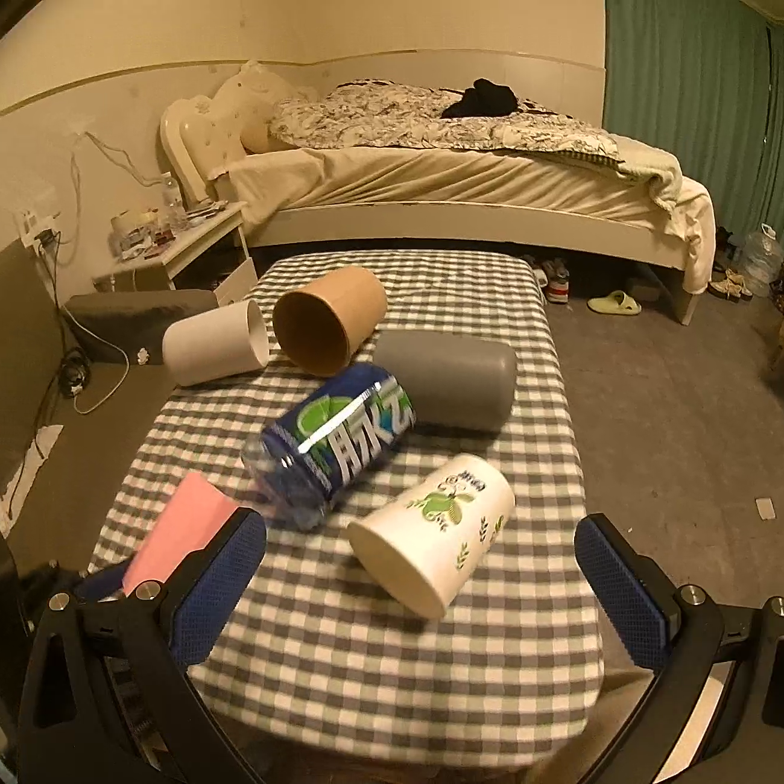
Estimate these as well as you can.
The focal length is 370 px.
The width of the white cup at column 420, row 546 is 0.053 m.
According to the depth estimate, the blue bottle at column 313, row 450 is 0.210 m from the camera.
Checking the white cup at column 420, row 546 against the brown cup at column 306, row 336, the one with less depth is the white cup.
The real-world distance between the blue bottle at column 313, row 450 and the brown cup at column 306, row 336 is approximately 0.175 m.
